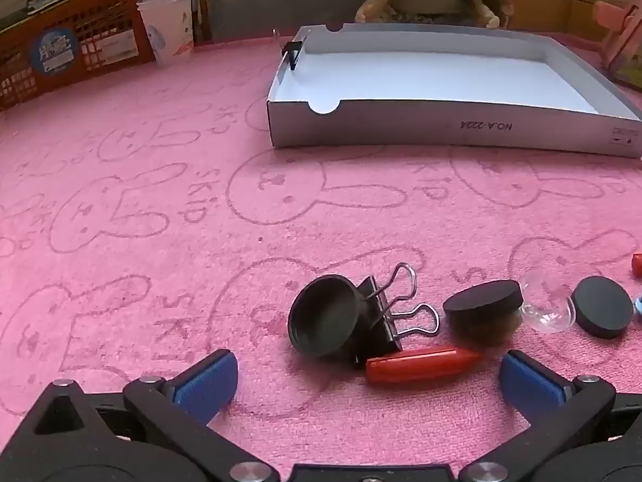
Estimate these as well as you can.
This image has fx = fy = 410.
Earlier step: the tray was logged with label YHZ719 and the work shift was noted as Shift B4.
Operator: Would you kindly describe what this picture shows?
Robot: A gripper with blue-padded fingers is over a pink rabbit-patterned cloth holding a binder clip, black round objects, a red item and a clear piece, with a shallow white tray behind them.
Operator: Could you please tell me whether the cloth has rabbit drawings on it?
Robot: Yes, it does.
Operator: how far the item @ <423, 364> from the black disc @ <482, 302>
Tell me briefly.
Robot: 3.5 cm or so.
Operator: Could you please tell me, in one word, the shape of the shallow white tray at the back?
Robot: Rectangular
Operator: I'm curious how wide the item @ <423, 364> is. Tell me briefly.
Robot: The item @ <423, 364>: about 1.3 cm.
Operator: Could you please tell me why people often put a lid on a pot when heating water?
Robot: A lid keeps the heat in, so the water boils faster.
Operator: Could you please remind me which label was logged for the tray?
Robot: The label was YHZ719.
